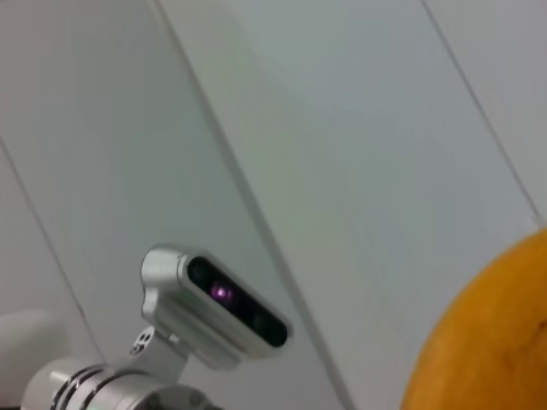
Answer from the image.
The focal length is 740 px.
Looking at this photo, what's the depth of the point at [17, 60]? 1.45 metres
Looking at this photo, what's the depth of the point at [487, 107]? 0.60 metres
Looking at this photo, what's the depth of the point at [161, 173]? 1.44 metres
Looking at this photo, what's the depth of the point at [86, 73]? 1.46 metres
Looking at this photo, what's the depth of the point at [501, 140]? 0.60 metres
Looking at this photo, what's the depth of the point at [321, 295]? 1.29 metres
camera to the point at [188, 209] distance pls 1.44 metres
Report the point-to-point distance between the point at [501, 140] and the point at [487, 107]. 0.03 metres
